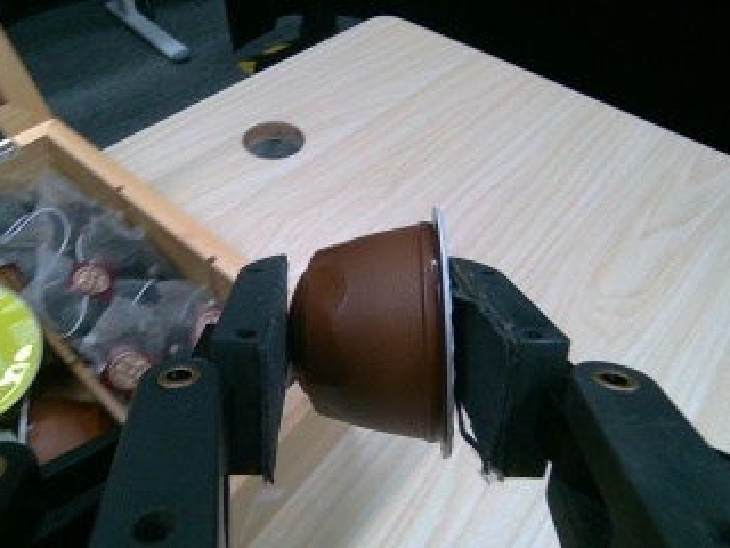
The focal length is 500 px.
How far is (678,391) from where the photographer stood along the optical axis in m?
0.285

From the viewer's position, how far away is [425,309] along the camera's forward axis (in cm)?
9.0

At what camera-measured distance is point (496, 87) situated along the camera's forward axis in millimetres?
472

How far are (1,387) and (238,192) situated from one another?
21.1 centimetres

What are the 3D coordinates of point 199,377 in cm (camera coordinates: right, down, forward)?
(-2.4, 1.5, 6.9)

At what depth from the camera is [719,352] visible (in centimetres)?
30.5

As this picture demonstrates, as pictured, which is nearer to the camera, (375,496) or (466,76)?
(375,496)

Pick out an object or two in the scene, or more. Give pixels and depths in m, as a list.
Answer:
- brown coffee capsule (377,332): 0.091 m

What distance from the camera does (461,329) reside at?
0.307 ft

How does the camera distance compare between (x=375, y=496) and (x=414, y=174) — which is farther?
(x=414, y=174)

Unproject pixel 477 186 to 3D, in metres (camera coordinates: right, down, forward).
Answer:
(0.084, -0.066, 0.380)

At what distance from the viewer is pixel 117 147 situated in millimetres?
379

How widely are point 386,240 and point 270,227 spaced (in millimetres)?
244

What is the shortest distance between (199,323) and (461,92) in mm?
352

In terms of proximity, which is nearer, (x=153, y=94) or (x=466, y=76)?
(x=466, y=76)

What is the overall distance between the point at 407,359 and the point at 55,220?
227 millimetres

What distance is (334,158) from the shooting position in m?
0.387

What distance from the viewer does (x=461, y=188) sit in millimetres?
377
